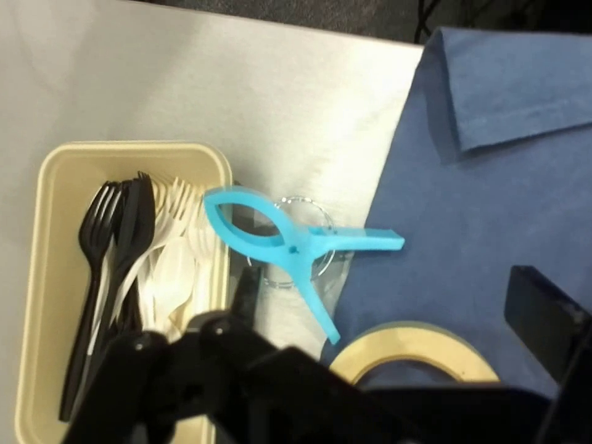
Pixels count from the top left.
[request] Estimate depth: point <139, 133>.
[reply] 352 millimeters.
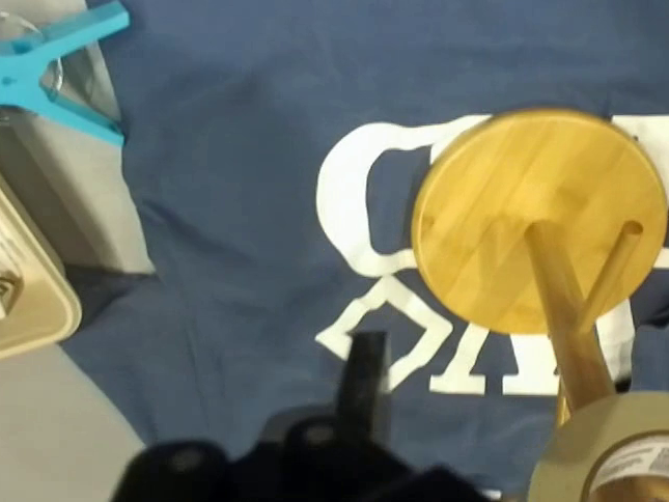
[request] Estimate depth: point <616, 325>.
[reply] 497 millimeters.
